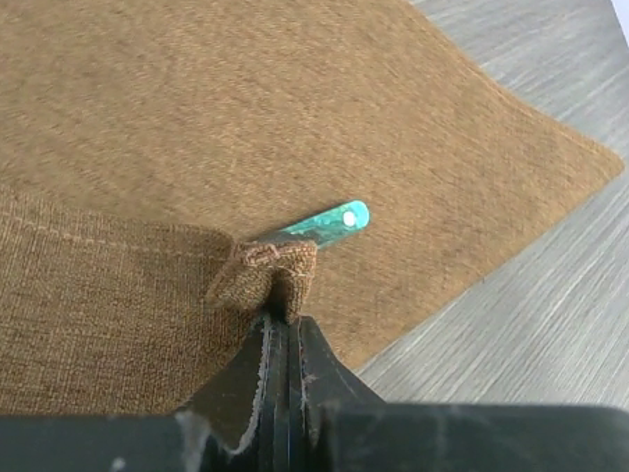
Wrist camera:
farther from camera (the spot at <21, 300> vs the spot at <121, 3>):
the spot at <121, 3>
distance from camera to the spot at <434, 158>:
26.8 centimeters
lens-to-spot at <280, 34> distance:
22.5 centimeters
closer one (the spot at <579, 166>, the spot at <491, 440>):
the spot at <491, 440>
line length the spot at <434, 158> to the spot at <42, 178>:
17.8 centimeters
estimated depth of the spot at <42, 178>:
15.6 centimeters
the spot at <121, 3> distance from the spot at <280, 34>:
6.5 centimeters
